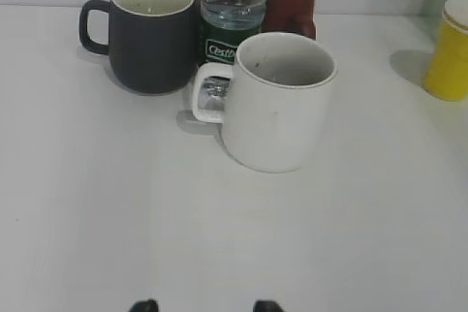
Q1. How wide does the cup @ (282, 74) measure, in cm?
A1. ~11 cm

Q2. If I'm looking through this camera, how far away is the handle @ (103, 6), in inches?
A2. ~18 in

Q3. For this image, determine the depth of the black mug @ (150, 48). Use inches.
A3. ~17 in

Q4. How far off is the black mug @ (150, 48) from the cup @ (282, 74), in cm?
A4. ~12 cm

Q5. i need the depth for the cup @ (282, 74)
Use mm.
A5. ~429 mm

